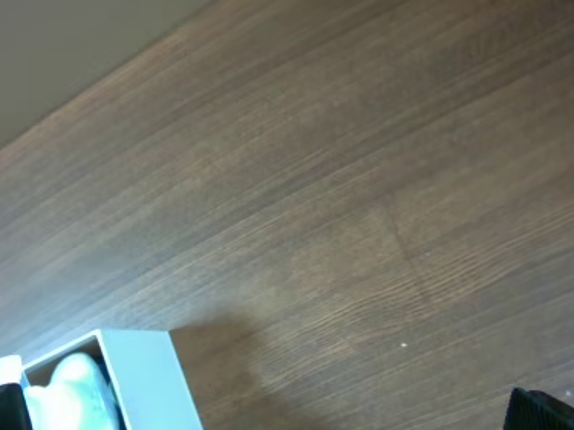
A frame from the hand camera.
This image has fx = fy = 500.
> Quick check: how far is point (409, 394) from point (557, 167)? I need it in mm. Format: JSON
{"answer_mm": 214}
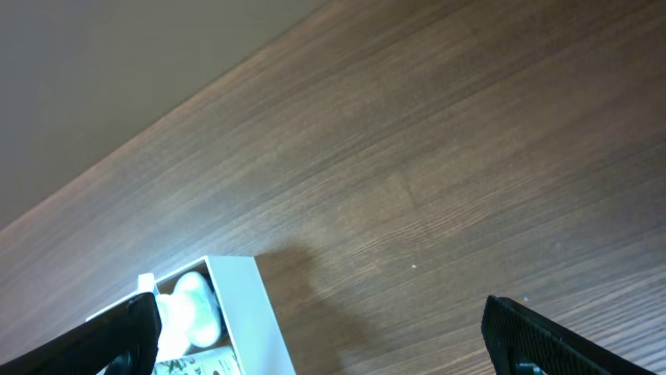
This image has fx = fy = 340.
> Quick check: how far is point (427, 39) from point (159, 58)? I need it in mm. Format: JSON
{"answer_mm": 371}
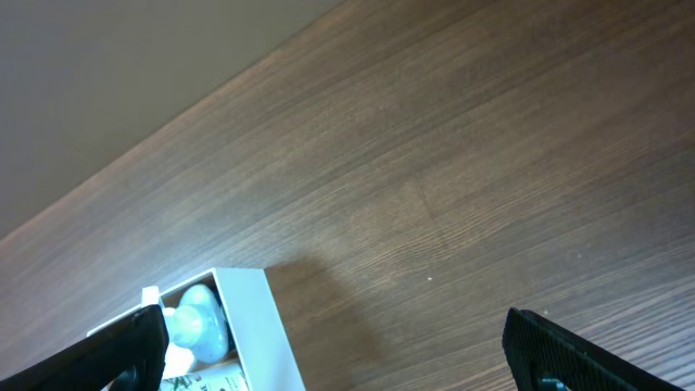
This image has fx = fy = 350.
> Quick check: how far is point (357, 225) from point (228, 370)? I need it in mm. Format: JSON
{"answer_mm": 209}
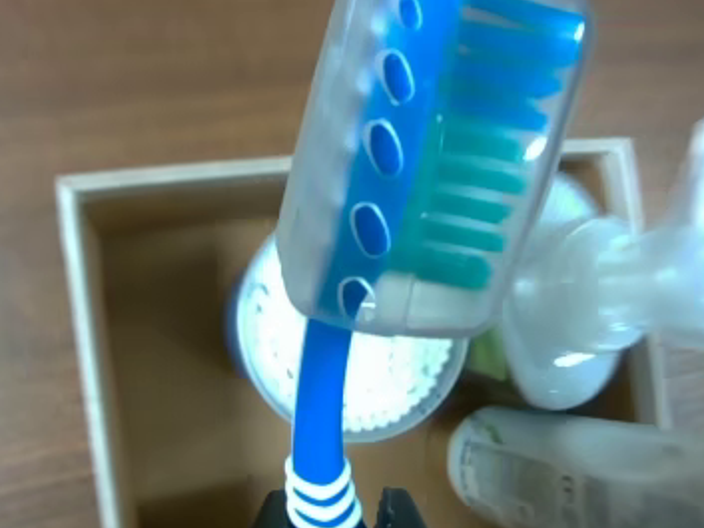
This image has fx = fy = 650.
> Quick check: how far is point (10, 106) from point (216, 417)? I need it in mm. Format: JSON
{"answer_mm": 161}
